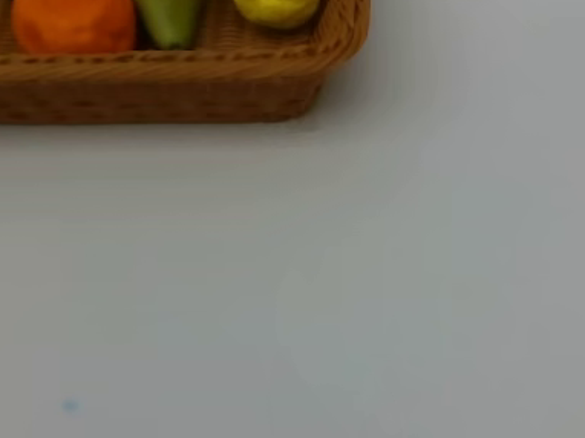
Between the surface at column 519, row 241 and the surface at column 360, row 424, the one lying at greater depth is the surface at column 519, row 241.
Between the surface at column 483, row 158 and the surface at column 242, row 414, the one lying at greater depth is the surface at column 483, row 158.
Measured from the camera, the surface at column 496, row 250 is 48 centimeters away.
